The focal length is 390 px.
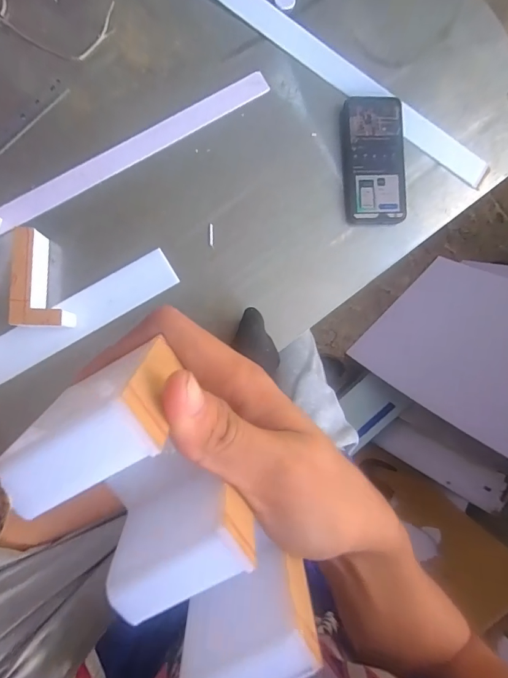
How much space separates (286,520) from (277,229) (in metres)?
0.432

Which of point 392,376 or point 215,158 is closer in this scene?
point 215,158

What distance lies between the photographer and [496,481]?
95.3 cm

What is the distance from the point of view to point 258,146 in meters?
0.516

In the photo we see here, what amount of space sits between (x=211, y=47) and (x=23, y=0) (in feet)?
0.776

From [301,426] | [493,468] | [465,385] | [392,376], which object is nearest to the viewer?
[301,426]

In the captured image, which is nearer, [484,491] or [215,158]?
[215,158]

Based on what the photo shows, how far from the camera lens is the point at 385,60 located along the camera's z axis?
557mm

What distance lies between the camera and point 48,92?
1.600 feet

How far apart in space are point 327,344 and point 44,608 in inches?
41.06

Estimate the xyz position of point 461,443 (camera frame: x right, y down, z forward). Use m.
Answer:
(0.548, 0.277, 1.043)

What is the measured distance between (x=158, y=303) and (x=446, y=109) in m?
0.489

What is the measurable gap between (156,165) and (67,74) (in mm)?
159

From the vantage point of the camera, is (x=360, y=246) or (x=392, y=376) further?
(x=392, y=376)

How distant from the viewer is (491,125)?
1.868 feet

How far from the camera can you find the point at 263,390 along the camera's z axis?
14.9 cm

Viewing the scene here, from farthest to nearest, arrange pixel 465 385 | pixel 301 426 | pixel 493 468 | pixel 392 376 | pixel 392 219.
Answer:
pixel 392 376
pixel 465 385
pixel 493 468
pixel 392 219
pixel 301 426

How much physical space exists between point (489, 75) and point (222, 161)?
0.400 metres

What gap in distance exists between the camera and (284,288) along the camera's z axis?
52.4cm

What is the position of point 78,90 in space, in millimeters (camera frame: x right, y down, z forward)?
(-218, -309, 491)

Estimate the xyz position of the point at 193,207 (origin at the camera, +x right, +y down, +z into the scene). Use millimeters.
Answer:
(-77, -167, 503)

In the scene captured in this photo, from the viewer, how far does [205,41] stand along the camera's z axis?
0.511 meters

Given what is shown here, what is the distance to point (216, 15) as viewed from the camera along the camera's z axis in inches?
20.14
